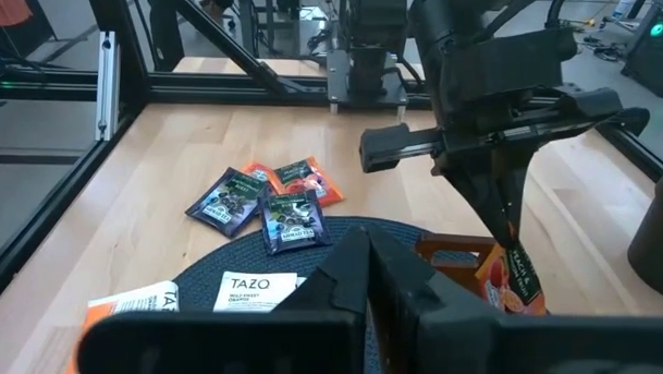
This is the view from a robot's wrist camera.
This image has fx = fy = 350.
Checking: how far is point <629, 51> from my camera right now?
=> Around 294.6 centimetres.
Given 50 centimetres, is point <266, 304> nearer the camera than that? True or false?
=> True.
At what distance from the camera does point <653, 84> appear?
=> Around 268.7 centimetres.
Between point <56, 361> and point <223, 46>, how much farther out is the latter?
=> Around 24.2 centimetres.
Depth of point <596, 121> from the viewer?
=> Around 24.8 centimetres.
